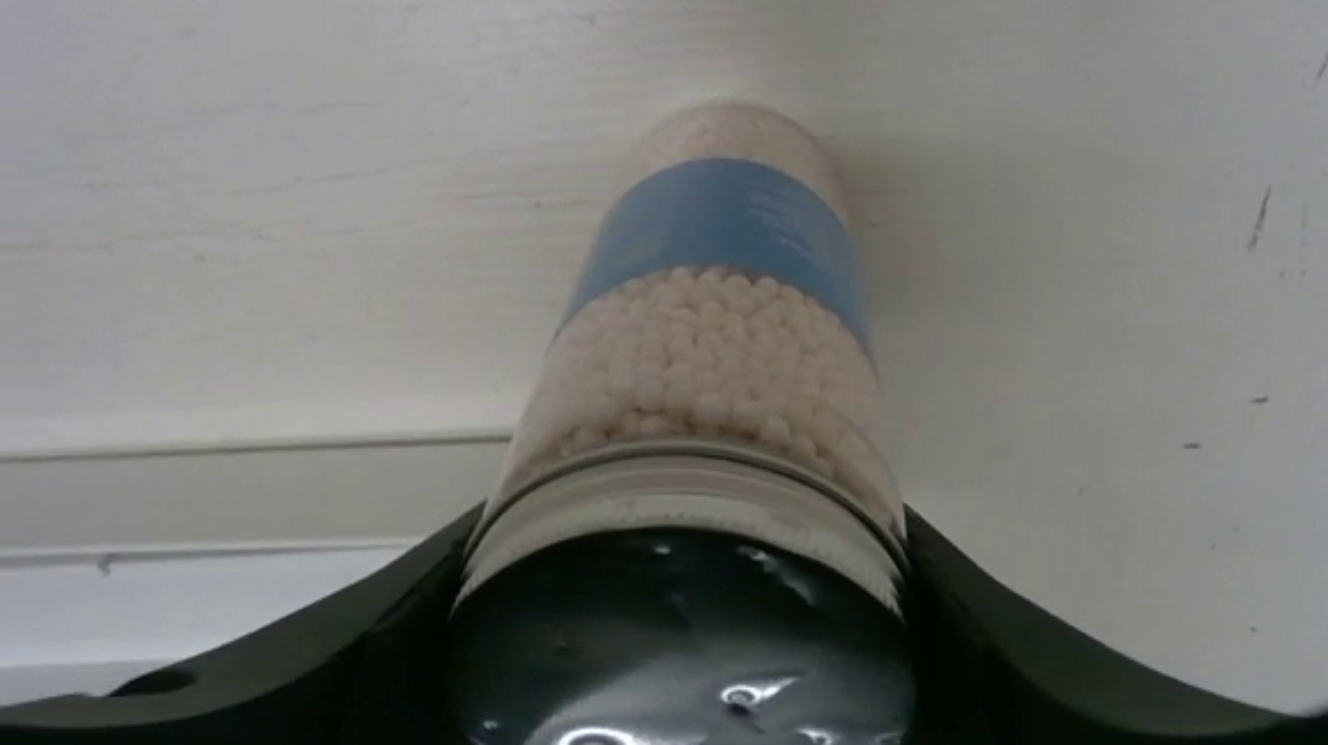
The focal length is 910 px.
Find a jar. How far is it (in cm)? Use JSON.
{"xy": [677, 638], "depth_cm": 9.8}
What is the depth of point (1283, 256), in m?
0.228
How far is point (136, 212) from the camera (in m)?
0.231
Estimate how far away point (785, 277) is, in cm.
14.3
